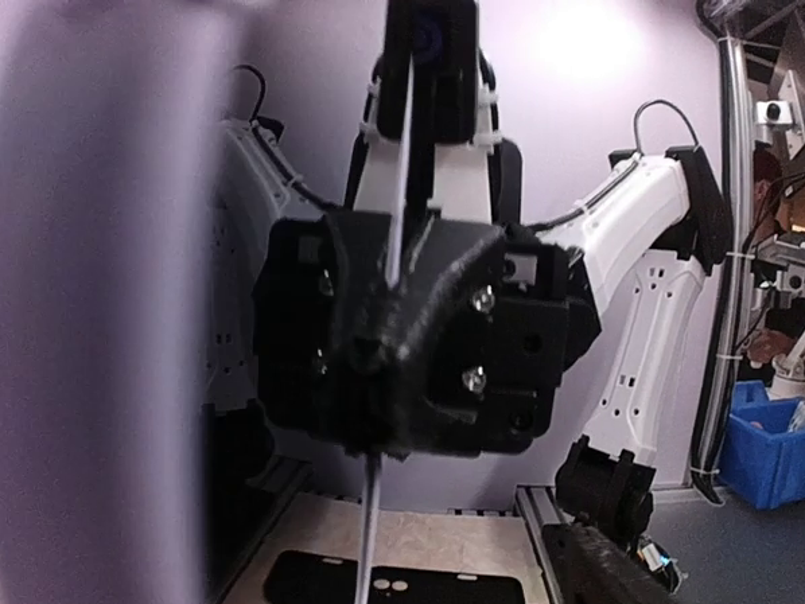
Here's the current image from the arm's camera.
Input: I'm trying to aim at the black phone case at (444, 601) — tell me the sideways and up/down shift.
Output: 4.1 cm to the right and 31.1 cm down
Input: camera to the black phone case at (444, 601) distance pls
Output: 38.5 cm
